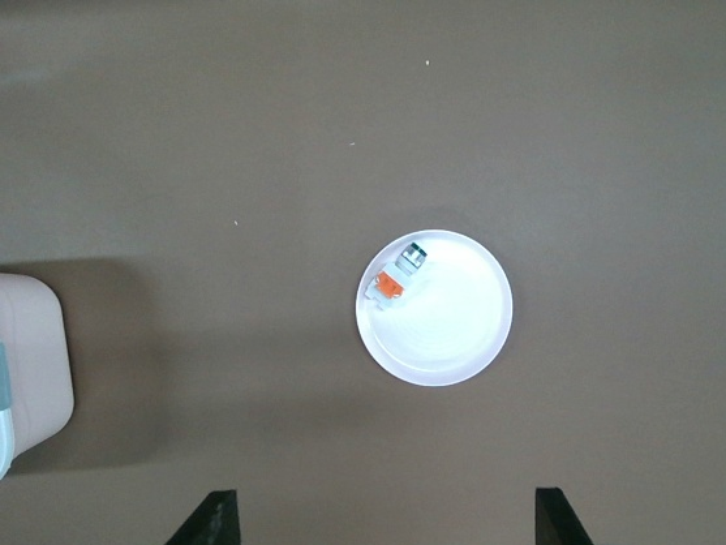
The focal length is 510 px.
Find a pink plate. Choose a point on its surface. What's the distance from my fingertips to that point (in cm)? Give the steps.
Where the fingertips would meet: at (386, 498), depth ~ 16.4 cm
Pink plate: at (450, 333), depth ~ 61.2 cm
Ahead = object depth - fingertip depth = 61.2 - 16.4 = 44.8 cm
Right of the fingertips ~ 4.7 cm
Down from the fingertips ~ -3.8 cm
Total distance = sqrt(ahead**2 + right**2 + down**2) = sqrt(44.8**2 + 4.7**2 + (-3.8)**2) = 45.2 cm
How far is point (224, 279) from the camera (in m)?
0.61
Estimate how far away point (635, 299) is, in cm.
61.3
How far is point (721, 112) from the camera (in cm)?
59.6
